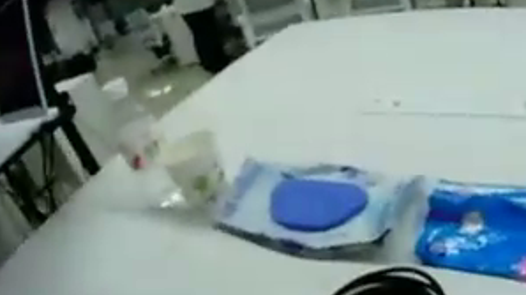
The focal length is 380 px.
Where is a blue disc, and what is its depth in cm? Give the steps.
Position in the image: (302, 204)
Edges: (270, 204), (366, 204)
Apparent size = 366 - 270 = 96 px
Real size ≈ 10.5 cm
Distance from the camera = focal length × real size / apparent size = 380 × 10.5 / 96 = 41.6 cm
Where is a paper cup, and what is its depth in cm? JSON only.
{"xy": [189, 159], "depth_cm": 41.0}
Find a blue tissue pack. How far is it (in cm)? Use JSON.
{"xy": [495, 230], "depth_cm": 29.5}
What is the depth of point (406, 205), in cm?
36.7
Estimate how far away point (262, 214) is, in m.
0.412
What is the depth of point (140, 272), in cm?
39.6
